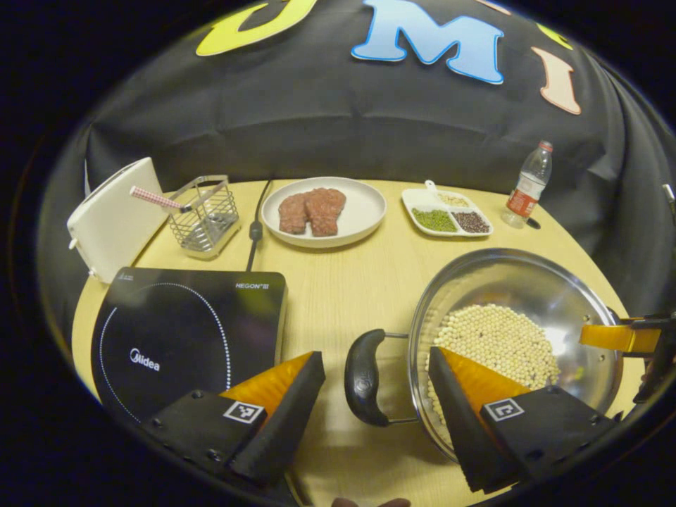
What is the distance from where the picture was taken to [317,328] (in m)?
0.225

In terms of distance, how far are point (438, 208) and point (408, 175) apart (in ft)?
0.482

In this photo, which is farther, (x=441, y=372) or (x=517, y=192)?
(x=517, y=192)

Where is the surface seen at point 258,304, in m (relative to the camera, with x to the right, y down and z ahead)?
(-0.073, 0.051, 0.187)

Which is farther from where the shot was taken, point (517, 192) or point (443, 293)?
point (517, 192)

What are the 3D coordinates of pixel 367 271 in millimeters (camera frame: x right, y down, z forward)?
(38, 26, 284)

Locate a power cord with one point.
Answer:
[255, 229]

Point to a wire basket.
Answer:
[205,215]

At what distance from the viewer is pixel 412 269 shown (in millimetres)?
283

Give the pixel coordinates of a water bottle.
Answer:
(530, 185)

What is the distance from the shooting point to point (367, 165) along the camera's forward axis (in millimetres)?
451

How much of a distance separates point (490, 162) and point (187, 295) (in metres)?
0.634

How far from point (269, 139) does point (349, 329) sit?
0.443 m

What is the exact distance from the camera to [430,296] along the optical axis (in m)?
0.155

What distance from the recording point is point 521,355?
0.480 feet

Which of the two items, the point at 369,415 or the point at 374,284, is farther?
the point at 374,284

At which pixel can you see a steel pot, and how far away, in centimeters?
[541,289], 17.5 centimeters

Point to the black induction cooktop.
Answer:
[181, 330]

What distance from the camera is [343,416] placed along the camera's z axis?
0.151 meters

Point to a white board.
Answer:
(112,222)

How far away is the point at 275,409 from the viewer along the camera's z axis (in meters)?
0.076

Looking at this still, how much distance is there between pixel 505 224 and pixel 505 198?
0.154 metres

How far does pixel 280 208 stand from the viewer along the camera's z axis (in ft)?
1.237
